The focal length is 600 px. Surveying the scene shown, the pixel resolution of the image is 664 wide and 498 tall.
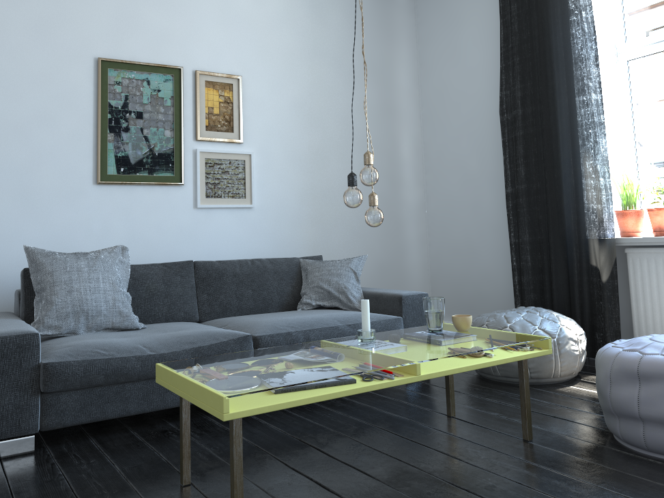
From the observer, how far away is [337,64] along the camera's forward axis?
15.6 feet

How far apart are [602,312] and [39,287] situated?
3190 mm

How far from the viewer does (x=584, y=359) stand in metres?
3.44

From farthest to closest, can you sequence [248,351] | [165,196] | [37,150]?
[248,351]
[165,196]
[37,150]

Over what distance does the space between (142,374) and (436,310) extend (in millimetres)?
1320

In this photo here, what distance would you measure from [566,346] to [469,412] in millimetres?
789

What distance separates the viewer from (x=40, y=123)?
3548mm

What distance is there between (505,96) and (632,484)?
9.55 feet

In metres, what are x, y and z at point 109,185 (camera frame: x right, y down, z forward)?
(-1.41, -0.40, 3.78)

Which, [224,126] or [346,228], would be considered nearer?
[224,126]

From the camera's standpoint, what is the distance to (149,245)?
392 cm

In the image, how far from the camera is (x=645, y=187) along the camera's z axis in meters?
4.11

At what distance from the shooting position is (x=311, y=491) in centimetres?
207

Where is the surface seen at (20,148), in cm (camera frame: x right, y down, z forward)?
(-184, -59, 349)

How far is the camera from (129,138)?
3839 millimetres

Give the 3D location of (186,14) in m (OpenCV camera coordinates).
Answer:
(-1.02, -1.64, 4.04)

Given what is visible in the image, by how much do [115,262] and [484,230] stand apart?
2.76 m

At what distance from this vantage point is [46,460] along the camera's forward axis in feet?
8.04

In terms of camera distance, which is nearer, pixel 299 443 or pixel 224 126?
pixel 299 443

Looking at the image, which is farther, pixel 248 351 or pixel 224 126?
pixel 248 351

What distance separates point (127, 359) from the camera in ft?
8.86

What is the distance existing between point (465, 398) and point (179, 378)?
168 centimetres

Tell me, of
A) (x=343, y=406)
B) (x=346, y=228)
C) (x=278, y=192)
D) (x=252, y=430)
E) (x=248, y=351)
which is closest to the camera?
(x=252, y=430)
